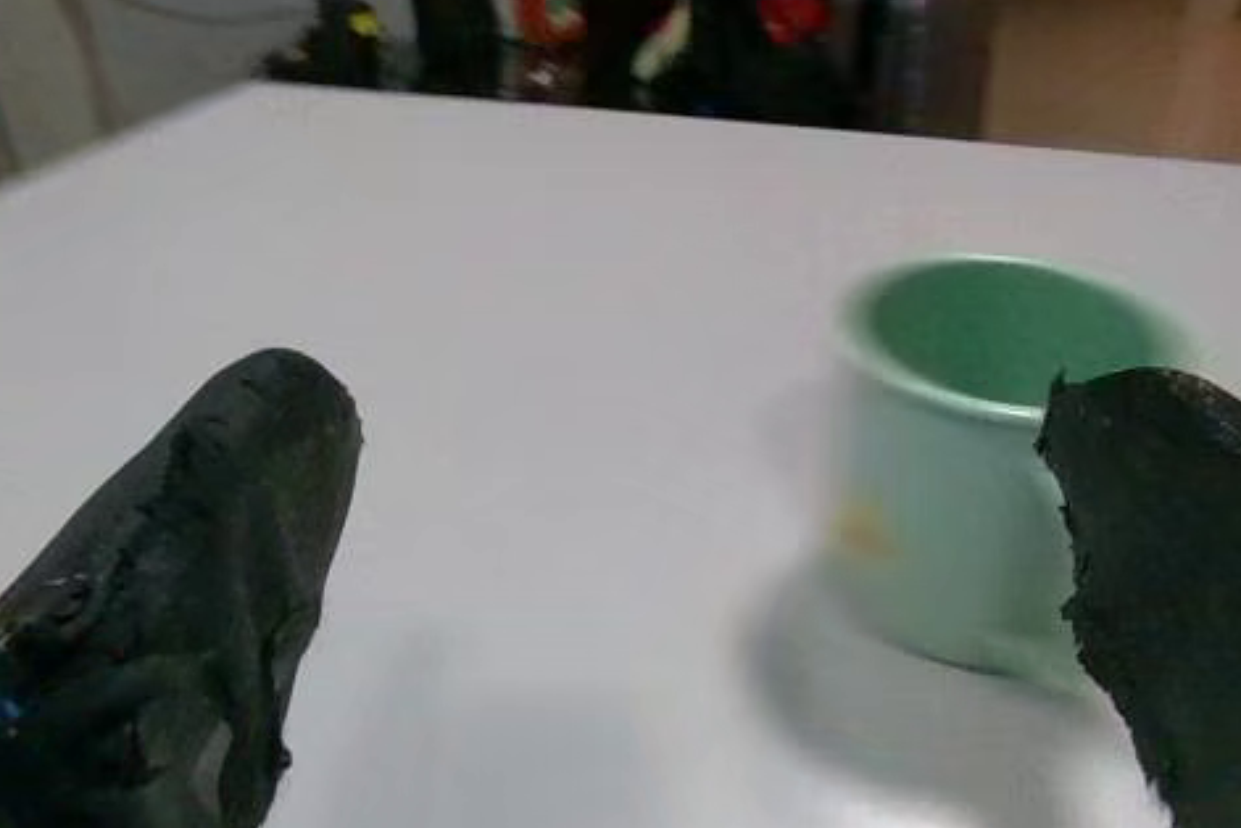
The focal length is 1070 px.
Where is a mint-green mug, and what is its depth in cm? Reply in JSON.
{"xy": [936, 562], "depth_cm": 25.1}
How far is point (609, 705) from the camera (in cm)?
26.2
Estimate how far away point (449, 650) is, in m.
0.28
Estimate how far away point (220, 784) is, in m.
0.07
